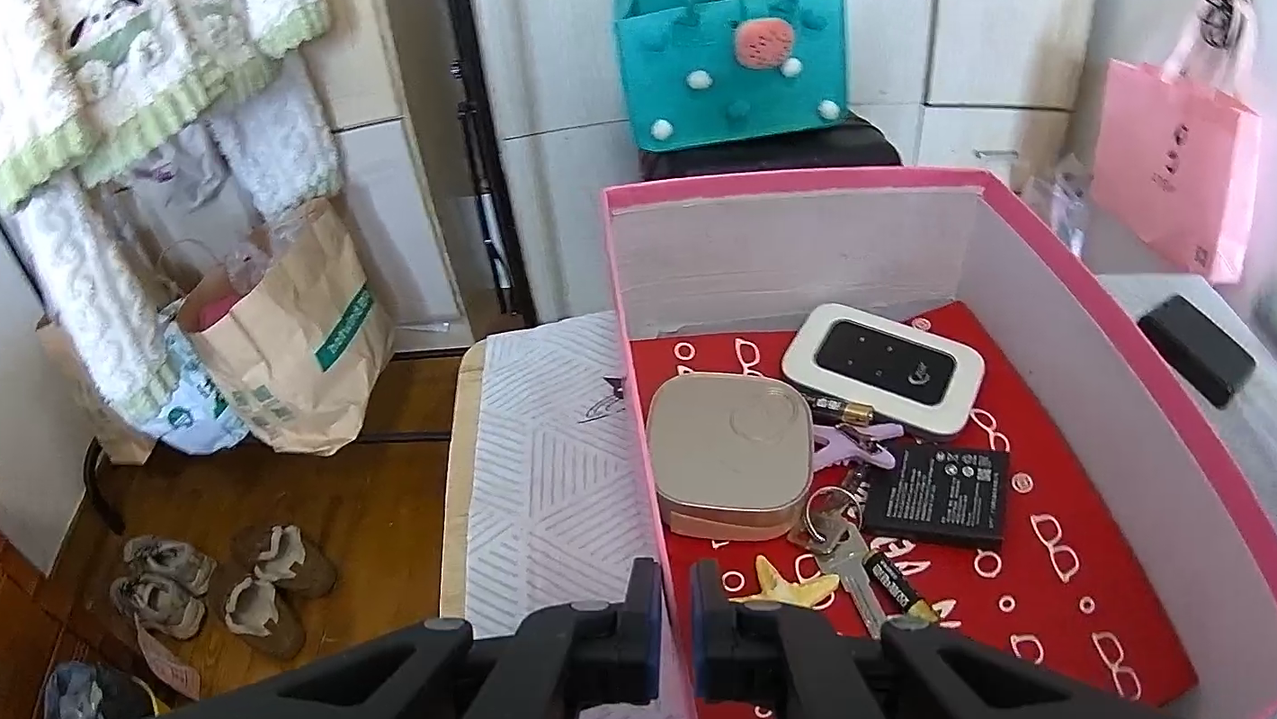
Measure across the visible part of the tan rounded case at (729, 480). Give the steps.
Physical size ~ 7.8 cm
Endpoints: (729, 373), (729, 541)
Apparent size = 541 - 373 = 168 px
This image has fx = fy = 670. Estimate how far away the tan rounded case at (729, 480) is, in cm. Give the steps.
Distance = focal length * physical size / apparent size = 670 * 7.8 / 168 = 31.1 cm
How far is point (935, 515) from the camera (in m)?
0.272
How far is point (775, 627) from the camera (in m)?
0.102
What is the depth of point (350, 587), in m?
1.037
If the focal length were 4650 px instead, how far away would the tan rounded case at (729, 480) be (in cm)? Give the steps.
Distance = focal length * physical size / apparent size = 4650 * 7.8 / 168 = 215.9 cm
